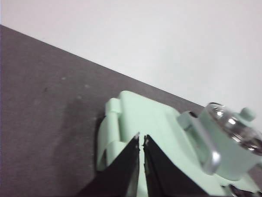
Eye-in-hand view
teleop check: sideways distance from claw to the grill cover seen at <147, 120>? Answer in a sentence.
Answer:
Centering the tool tip on the grill cover seen at <147, 120> calls for a sideways translation of 0.009 m right.
